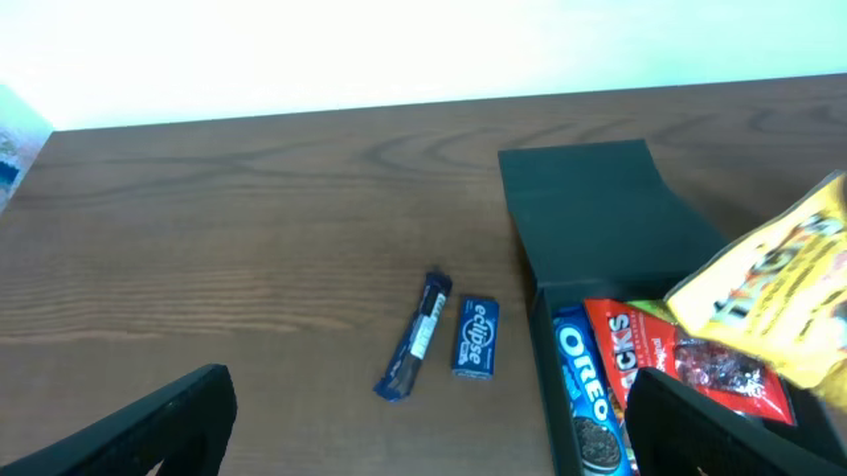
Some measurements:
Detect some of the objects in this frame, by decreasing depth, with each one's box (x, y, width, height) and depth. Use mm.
- dark green box: [499, 140, 348, 335], 480 mm
- dark blue snack bar: [453, 296, 46, 83], 422 mm
- dark blue snack bar: [373, 271, 78, 131], 420 mm
- red snack bag: [585, 299, 209, 125], 383 mm
- blue Oreo cookie package: [553, 305, 78, 171], 363 mm
- yellow snack bag: [666, 172, 181, 234], 227 mm

